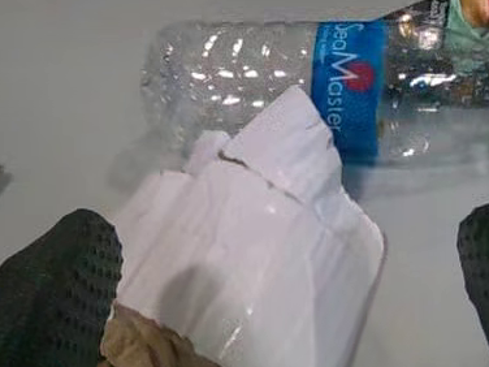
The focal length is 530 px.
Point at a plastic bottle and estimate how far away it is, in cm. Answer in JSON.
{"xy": [373, 96], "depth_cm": 17.7}
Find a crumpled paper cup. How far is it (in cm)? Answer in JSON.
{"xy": [243, 273], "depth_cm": 13.8}
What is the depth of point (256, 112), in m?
0.20
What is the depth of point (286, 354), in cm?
12.9
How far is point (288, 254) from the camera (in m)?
0.15
